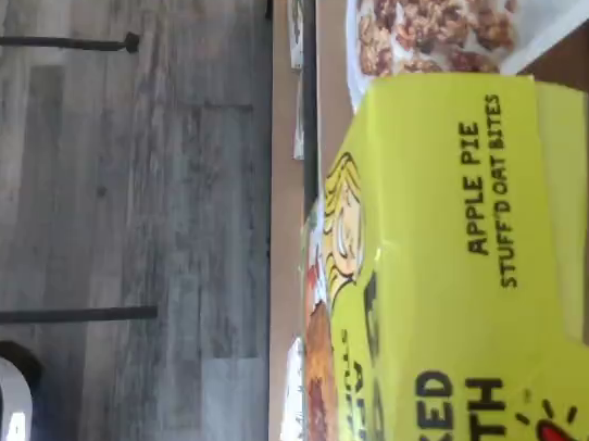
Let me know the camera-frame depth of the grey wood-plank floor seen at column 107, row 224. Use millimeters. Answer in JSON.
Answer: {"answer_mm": 1035}
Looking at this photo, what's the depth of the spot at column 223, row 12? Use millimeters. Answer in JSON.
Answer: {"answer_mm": 1160}
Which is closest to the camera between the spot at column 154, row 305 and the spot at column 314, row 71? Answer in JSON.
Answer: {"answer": "spot at column 314, row 71"}
